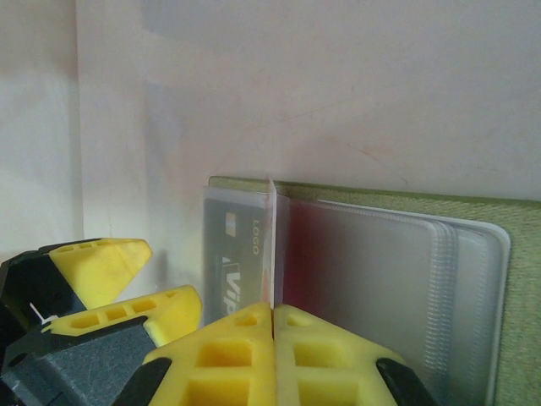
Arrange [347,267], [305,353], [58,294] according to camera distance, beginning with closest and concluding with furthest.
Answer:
1. [305,353]
2. [347,267]
3. [58,294]

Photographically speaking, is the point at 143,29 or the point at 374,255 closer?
the point at 374,255

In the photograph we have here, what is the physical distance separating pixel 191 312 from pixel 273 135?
93 mm

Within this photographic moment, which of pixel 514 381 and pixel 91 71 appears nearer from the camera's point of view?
pixel 514 381

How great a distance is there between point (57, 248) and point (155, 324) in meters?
0.138

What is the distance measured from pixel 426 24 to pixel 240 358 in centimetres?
10.0

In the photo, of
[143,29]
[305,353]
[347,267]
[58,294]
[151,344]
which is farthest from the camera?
[143,29]

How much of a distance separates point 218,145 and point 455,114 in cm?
12.7

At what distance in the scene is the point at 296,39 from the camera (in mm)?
134

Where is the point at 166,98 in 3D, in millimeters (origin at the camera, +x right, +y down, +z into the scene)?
(-77, -79, 249)

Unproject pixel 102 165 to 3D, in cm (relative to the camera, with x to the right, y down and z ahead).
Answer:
(-22.0, -5.0, 43.8)

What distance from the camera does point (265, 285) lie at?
0.482ft

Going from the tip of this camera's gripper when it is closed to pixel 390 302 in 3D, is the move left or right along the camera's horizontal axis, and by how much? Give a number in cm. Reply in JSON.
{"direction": "right", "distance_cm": 3.5}

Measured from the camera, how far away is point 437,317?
3.50 inches

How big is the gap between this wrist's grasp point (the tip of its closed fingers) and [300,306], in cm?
4.0

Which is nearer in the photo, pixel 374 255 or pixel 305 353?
pixel 305 353

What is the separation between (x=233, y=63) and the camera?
17.2 cm

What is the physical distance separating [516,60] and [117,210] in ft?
1.252

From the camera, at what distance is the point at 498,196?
8.0 centimetres

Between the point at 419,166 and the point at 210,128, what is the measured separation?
0.427 ft

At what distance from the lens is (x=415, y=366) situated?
0.309 feet

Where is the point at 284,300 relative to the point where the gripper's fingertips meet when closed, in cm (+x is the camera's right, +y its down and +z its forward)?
(0.5, 0.7, 4.5)

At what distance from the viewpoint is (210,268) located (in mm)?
193

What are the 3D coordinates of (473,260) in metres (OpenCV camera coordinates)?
(0.052, 0.014, 0.083)

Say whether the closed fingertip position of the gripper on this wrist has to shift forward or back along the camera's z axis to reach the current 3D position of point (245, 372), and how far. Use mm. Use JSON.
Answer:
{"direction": "back", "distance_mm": 34}

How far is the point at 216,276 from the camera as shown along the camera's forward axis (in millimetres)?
186

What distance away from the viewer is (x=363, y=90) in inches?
4.31
